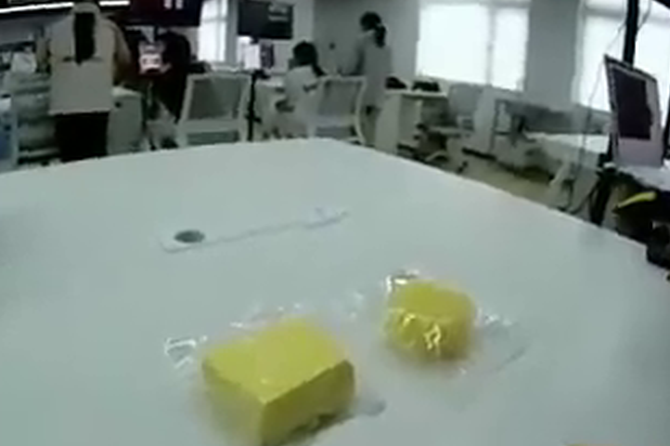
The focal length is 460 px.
How wide is the yellow box at pixel [278, 379], for grasping purposes?
a) 1.8 inches b) 3.8 inches
b) 3.8 inches
What depth does the camera see the yellow box at pixel [278, 379] at?
a) 4.3 inches b) 2.7 inches c) 11.3 inches d) 7.0 inches
c) 11.3 inches
